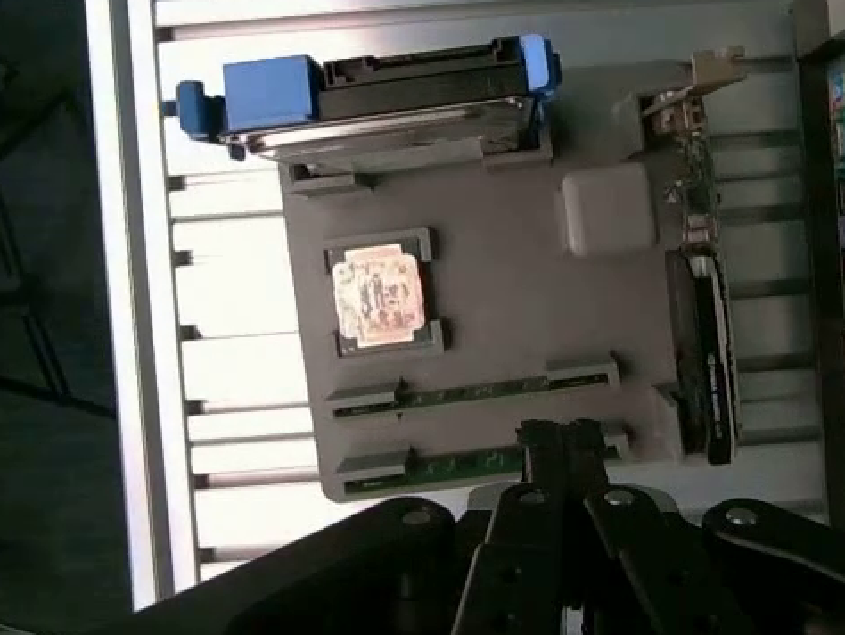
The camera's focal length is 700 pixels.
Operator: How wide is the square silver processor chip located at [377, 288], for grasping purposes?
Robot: 4.3 cm
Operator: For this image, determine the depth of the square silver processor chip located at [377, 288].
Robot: 35.0 cm
